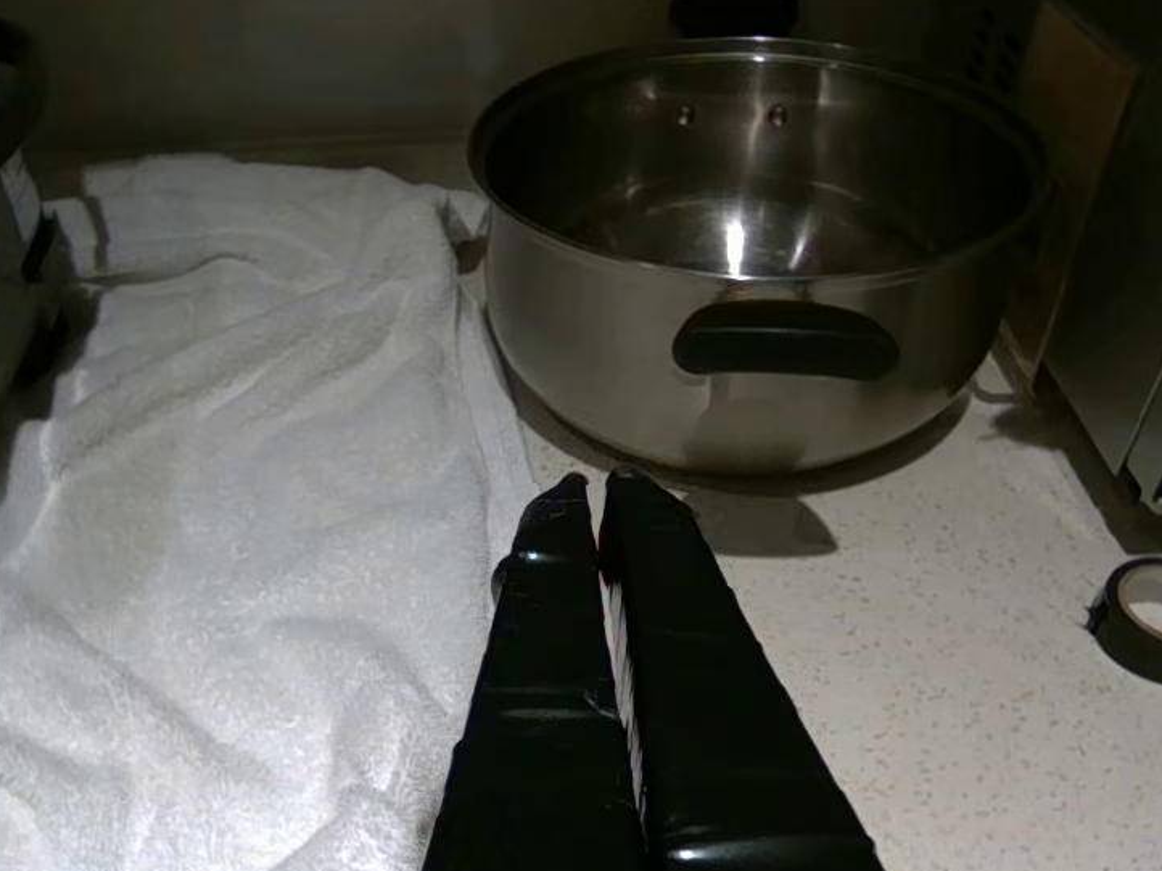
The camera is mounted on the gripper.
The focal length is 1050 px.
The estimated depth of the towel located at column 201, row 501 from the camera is 0.460 metres.
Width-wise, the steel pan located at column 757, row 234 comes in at 0.211 metres.
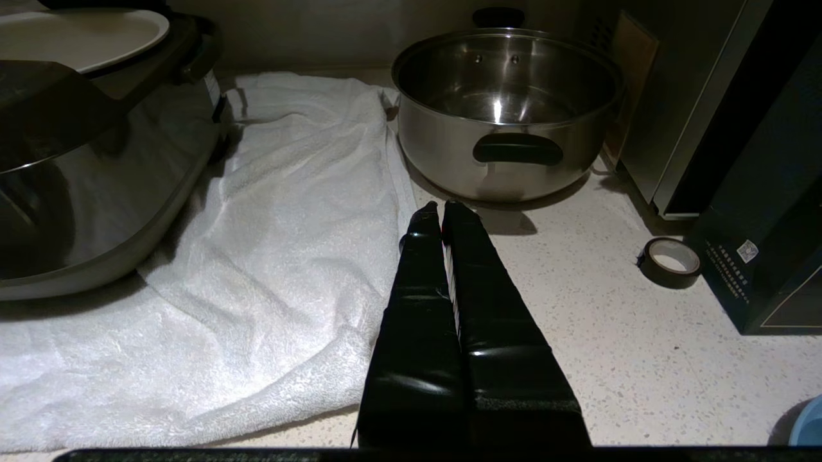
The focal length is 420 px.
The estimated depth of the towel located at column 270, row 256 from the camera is 0.410 metres.
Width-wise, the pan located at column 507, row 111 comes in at 0.212 metres.
